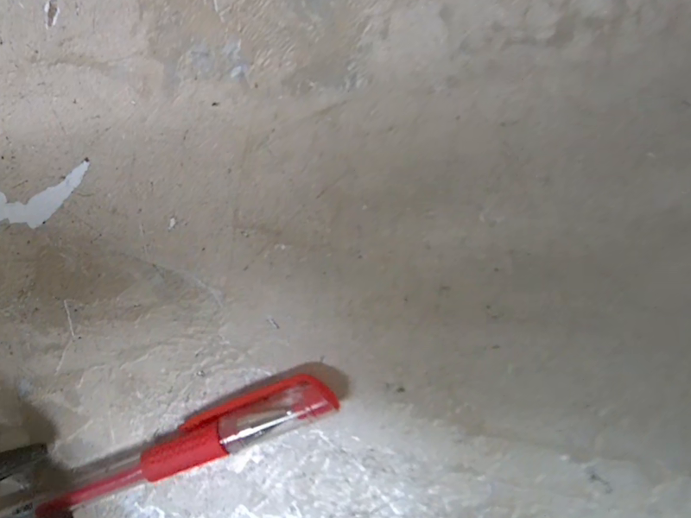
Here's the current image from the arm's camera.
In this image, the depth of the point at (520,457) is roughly 17.7cm.
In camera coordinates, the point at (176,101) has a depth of 18.1cm.
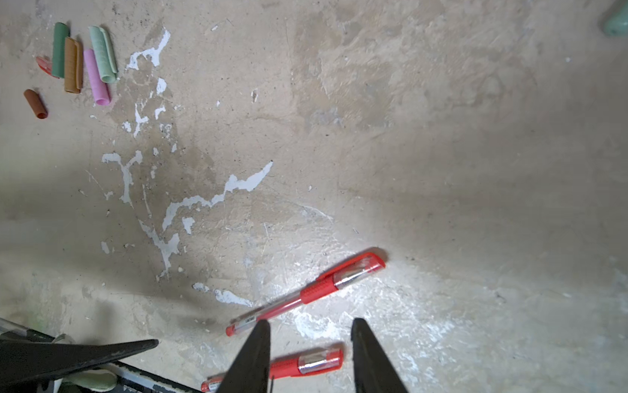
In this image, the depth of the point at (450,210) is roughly 15.4cm.
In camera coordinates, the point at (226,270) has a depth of 22.4cm.
